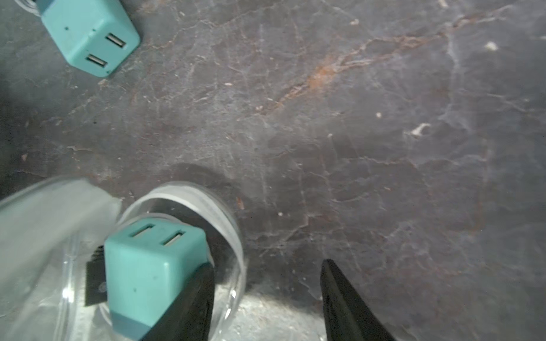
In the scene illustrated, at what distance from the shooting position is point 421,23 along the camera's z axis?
0.336 feet

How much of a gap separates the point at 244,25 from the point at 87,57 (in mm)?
99

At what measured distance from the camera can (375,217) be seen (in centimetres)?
10.6

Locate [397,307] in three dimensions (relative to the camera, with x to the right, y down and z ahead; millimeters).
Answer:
(62, 64, 105)

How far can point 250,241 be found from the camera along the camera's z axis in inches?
4.63

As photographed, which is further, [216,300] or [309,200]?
[309,200]

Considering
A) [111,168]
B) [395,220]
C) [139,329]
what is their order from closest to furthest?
[139,329]
[395,220]
[111,168]

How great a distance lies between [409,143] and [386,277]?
0.065 metres

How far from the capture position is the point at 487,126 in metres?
0.098

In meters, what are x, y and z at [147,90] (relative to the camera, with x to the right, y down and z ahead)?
(-0.085, -0.051, 0.129)

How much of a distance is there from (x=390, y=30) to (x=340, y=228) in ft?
0.330

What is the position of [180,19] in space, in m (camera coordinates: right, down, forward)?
(-0.061, -0.093, 0.125)

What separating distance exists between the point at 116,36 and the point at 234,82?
77 mm

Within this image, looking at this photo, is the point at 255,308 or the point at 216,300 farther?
the point at 255,308

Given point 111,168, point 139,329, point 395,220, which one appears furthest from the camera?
point 111,168

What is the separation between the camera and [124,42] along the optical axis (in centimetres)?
12.2

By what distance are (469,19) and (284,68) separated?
9.2 cm

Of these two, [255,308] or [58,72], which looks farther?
[58,72]

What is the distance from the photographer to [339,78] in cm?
10.9

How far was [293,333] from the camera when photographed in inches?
4.46

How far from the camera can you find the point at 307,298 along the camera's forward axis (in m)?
0.112

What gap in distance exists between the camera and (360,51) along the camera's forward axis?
107 millimetres

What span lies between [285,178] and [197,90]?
7.6 cm
